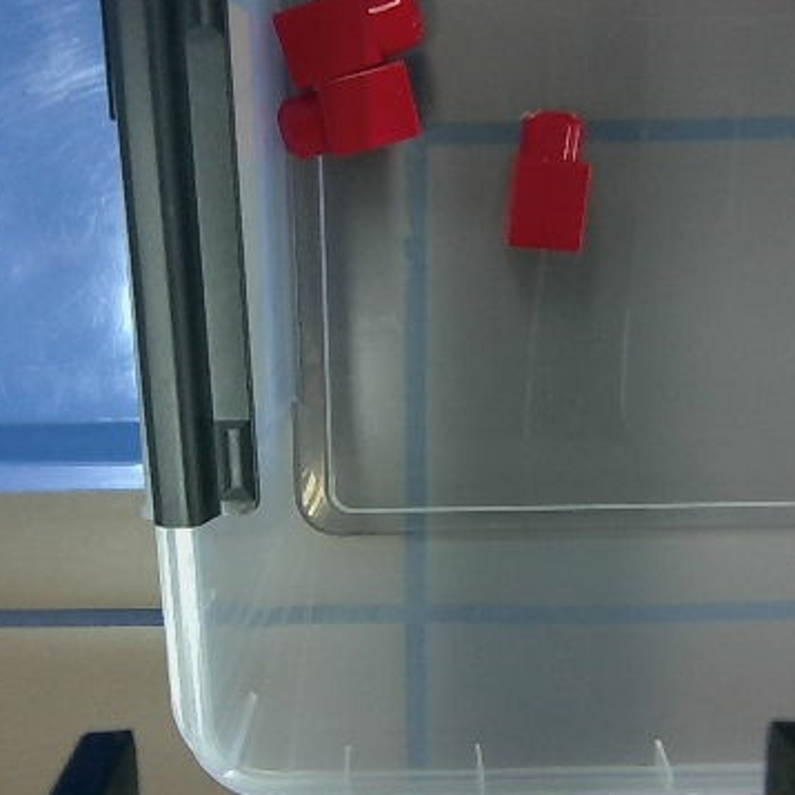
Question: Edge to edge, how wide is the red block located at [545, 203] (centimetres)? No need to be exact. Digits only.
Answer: 3

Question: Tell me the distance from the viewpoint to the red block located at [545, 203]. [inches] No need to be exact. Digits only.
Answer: 17

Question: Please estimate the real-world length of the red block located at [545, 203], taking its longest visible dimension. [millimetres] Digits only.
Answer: 57

